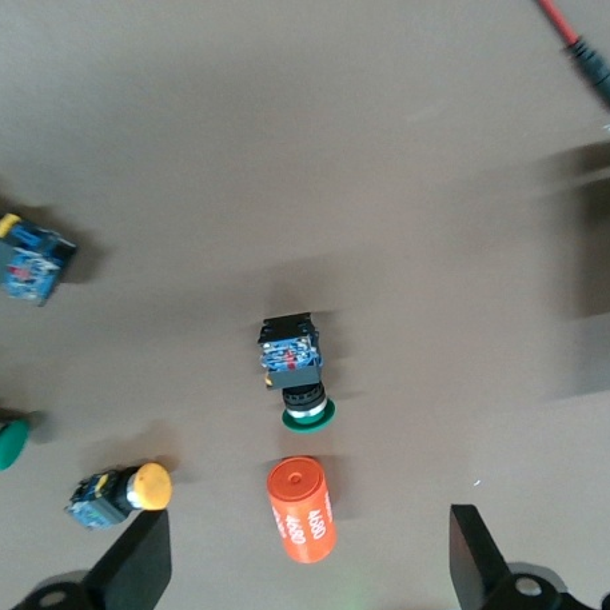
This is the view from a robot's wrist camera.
[request] For my lab report, what is the width of the orange-capped button seen at column 120, row 493?
[reply] 0.040 m
[request] how far the orange-capped button seen at column 120, row 493 from the green-capped button seen at column 296, row 367
[reply] 0.197 m
[request] Can you tell how far the green-capped button seen at column 296, row 367 is from the camera?
[reply] 0.335 m
[request] How long is the orange-capped button seen at column 120, row 493 at its longest point?
[reply] 0.085 m
